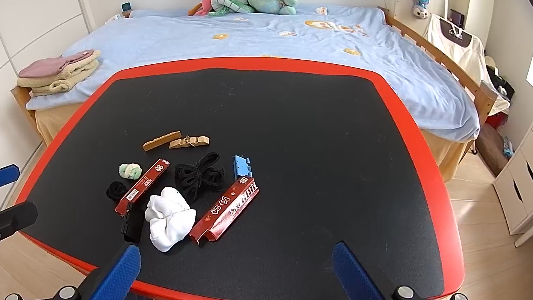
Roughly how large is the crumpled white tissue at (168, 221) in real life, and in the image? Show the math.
Real size ≈ 5.1 cm
Edges: (149, 200), (183, 238)
Size in the image = √((183 − 149)² + (238 − 200)²) = 51 px
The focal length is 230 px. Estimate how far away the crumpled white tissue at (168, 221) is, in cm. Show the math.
Distance from the camera = focal length × real size ÷ size in the image = 230 × 5.1 ÷ 51 = 23.0 cm
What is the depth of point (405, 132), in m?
0.310
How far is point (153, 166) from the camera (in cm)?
28.6
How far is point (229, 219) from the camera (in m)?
0.238
